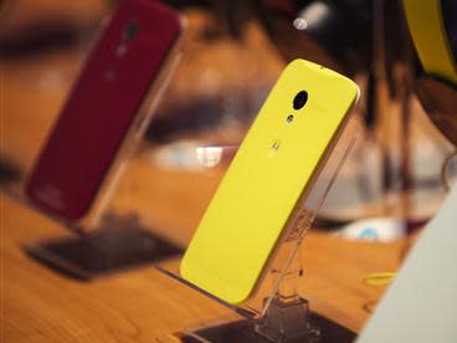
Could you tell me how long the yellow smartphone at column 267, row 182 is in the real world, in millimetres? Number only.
118

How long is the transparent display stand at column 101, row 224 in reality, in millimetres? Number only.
145

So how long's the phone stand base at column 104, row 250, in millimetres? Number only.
88

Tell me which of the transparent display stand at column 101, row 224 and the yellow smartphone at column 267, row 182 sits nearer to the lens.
yellow smartphone

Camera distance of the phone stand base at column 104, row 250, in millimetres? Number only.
991

